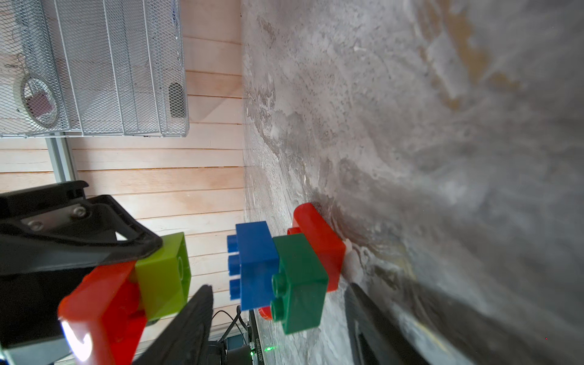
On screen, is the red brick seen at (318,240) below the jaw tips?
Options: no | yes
no
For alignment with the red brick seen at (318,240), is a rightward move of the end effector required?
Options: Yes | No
Yes
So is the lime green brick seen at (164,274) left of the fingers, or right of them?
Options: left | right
left
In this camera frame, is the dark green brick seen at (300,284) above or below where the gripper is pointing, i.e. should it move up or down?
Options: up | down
up
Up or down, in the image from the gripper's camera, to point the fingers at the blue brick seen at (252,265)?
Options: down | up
up
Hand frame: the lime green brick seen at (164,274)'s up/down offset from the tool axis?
0.006 meters up.
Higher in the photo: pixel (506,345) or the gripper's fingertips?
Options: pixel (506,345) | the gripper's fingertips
the gripper's fingertips
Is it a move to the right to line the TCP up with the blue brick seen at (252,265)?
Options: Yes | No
No
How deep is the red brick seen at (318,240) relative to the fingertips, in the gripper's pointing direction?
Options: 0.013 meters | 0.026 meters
0.026 meters
